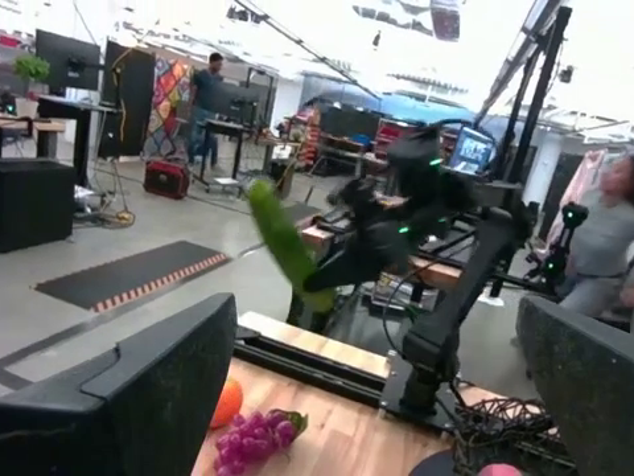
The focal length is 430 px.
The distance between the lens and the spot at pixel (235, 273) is 3.52m.
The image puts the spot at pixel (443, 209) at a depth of 0.49m.
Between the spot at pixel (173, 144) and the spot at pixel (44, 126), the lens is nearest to the spot at pixel (44, 126).
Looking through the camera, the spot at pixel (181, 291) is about 3.02m away.
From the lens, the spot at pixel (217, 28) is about 5.15m away.
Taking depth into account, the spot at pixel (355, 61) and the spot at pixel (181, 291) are 3.47m apart.
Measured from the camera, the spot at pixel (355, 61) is 5.04m away.
